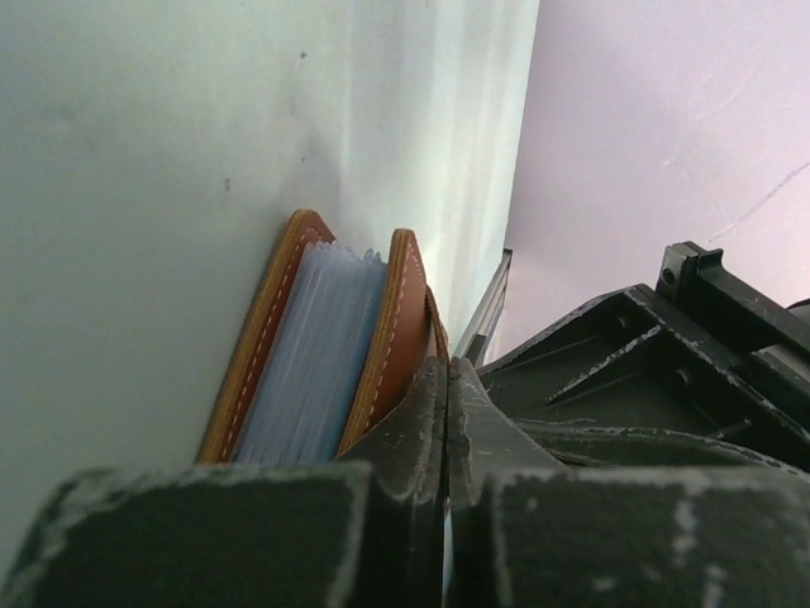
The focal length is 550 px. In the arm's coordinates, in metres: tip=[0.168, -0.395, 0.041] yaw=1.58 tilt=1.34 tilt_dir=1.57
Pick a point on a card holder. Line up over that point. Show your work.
Card holder: pixel (408, 335)
Spot straight below the gripper: (447, 370)
Gap right in the picture ≈ -0.010 m
Gap up in the picture ≈ 0.027 m
Picture right, in the arm's axes = (cos(yaw), sin(yaw)) = (cos(1.58), sin(1.58)) = (-0.009, 1.000)
Picture up, in the arm's axes = (-sin(yaw), cos(yaw)) = (-1.000, -0.009)
Move = gap right × picture right + gap up × picture up = -0.010 × (-0.009, 1.000) + 0.027 × (-1.000, -0.009) = (-0.027, -0.010) m
New position = tip + move = (0.168, -0.395) + (-0.027, -0.010) = (0.141, -0.405) m
Distance to move = √((-0.027)² + (-0.010)²) = 0.029 m
Lined up before moving (within 0.02 m)? 0.029 ≥ 0.02, so no
